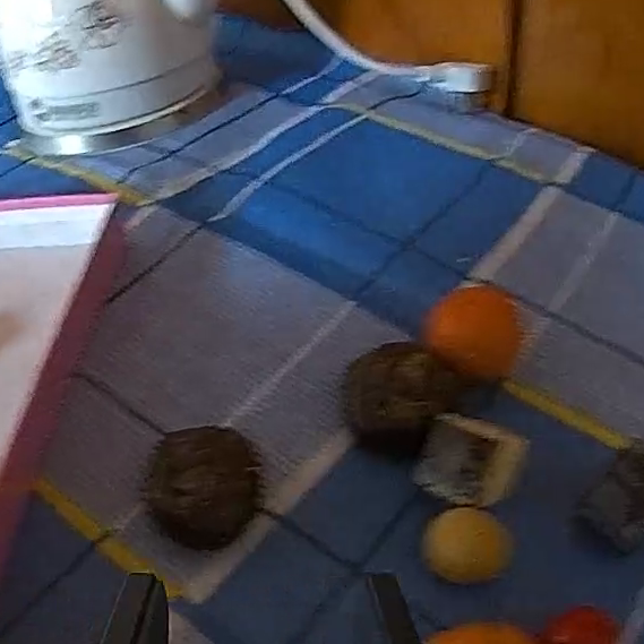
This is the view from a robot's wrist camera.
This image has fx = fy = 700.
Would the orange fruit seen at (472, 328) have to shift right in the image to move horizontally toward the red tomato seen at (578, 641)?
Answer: yes
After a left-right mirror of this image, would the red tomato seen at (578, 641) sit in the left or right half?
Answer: left
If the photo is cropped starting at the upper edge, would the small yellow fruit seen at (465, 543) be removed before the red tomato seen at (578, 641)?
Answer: yes
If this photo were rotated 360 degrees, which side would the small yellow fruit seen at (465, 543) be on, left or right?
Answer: right
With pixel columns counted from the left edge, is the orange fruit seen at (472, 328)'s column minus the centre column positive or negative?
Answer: positive
